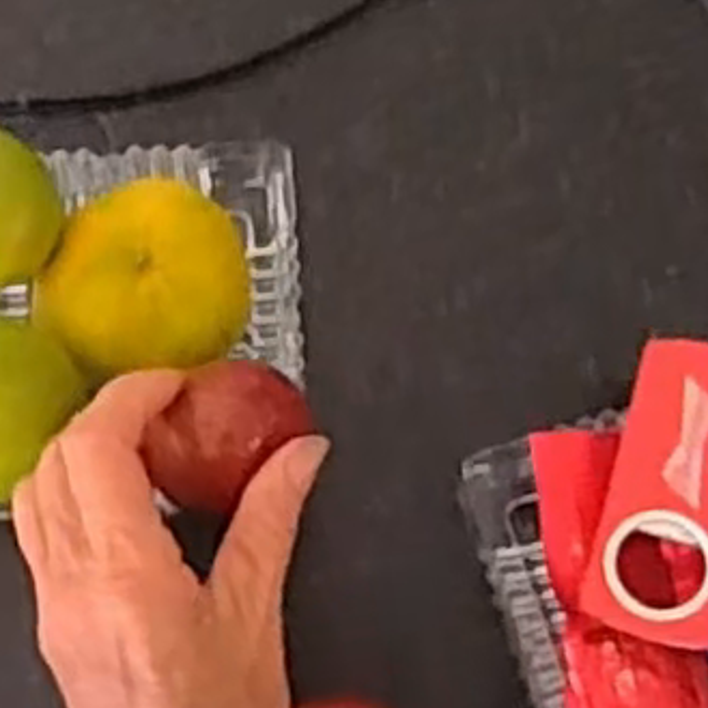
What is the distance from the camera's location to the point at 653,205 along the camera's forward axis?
52.9 centimetres

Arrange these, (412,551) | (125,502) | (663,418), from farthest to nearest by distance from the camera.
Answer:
(412,551), (663,418), (125,502)

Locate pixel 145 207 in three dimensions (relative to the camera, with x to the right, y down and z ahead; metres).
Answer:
(-0.066, -0.046, 0.465)

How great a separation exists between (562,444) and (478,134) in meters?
0.128

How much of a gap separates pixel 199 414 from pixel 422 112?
0.167m

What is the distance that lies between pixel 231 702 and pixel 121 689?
29 mm

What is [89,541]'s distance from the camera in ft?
1.279

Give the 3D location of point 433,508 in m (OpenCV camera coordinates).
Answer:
(0.027, 0.053, 0.515)

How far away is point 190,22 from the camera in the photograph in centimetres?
53.3

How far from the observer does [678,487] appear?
1.497 feet

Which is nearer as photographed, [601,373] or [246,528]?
[246,528]

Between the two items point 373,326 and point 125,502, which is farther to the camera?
point 373,326

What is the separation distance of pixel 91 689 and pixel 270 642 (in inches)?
1.94

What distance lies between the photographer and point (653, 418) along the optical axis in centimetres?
46.4

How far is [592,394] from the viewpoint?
1.689 ft

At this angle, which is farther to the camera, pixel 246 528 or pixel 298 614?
pixel 298 614

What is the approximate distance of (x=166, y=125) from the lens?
0.529m

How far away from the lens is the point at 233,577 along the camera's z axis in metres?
0.410

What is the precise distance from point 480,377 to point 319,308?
0.203 ft

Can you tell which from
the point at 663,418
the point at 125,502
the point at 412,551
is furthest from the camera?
the point at 412,551

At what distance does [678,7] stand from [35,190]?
24.8cm

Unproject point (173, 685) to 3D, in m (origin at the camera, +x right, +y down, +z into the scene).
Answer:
(-0.046, 0.085, 0.382)

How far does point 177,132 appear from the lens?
0.529m
